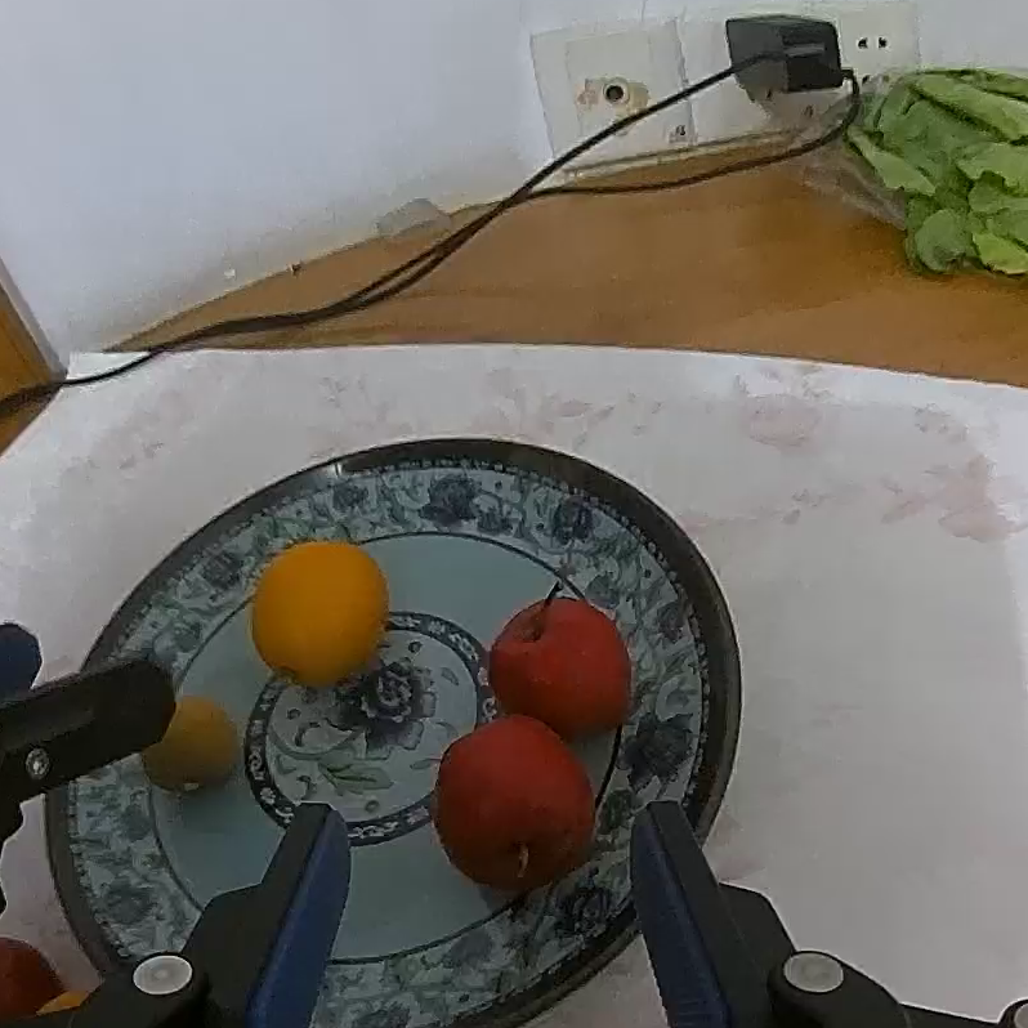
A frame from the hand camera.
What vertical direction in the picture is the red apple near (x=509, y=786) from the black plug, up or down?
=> Down
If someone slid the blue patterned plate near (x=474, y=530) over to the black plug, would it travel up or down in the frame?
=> Up
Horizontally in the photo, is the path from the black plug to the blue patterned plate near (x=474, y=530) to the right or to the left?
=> Left
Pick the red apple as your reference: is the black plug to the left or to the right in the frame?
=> Right
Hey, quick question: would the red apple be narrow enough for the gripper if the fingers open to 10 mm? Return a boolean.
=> False
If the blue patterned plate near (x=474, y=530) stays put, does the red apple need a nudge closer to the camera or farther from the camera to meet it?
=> Farther
